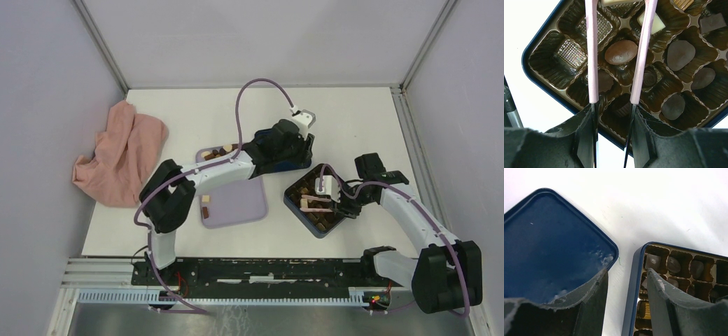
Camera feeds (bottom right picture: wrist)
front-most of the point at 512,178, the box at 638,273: box at 638,273
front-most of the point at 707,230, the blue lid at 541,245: blue lid at 541,245
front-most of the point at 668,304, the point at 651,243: point at 668,304
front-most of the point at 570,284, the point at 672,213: point at 570,284
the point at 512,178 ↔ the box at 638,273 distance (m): 0.27
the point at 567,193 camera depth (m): 0.29
